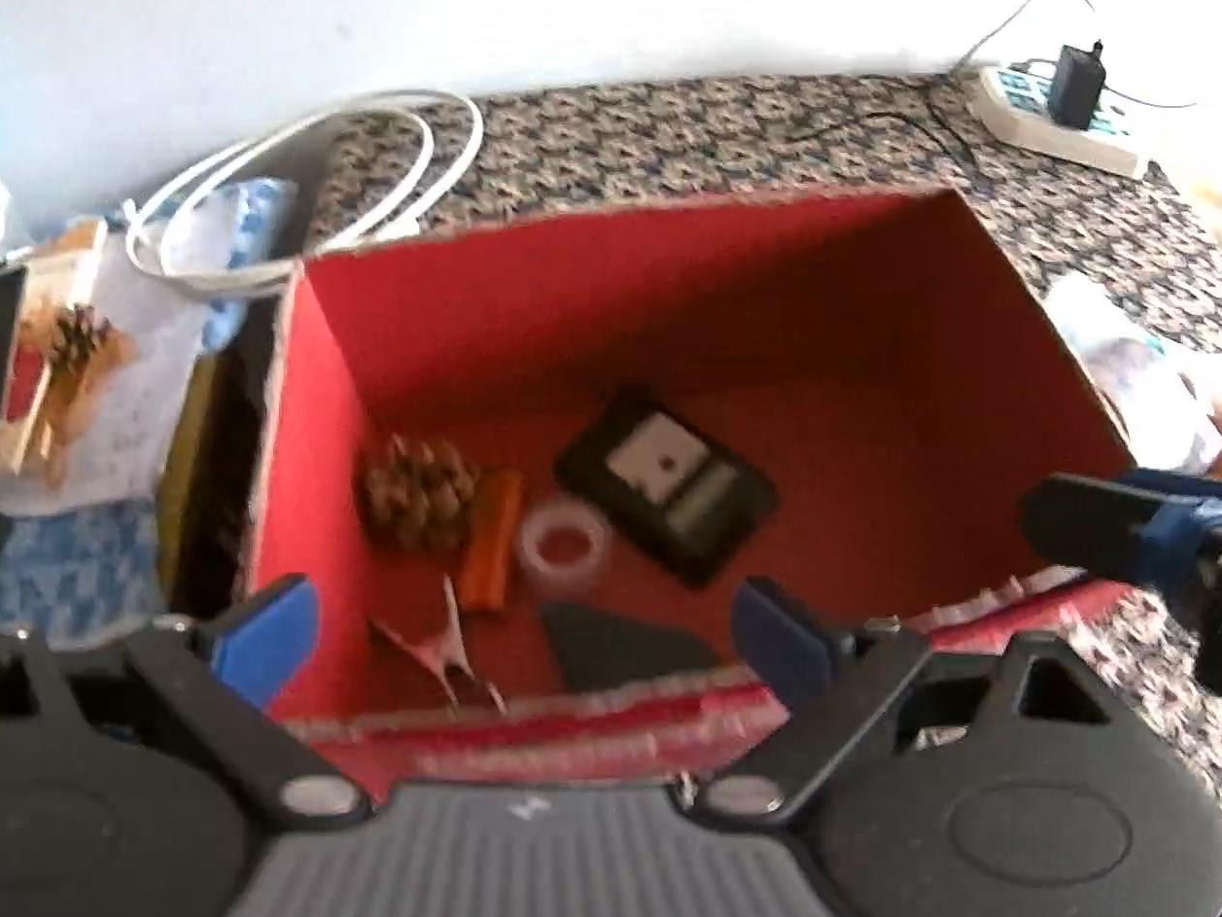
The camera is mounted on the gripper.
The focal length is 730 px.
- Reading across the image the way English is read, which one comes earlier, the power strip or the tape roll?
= the tape roll
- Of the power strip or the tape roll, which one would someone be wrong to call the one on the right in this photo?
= the tape roll
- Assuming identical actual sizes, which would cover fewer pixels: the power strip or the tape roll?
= the power strip
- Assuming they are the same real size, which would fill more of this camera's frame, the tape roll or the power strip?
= the tape roll
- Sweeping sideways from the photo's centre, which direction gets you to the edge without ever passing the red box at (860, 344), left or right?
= left
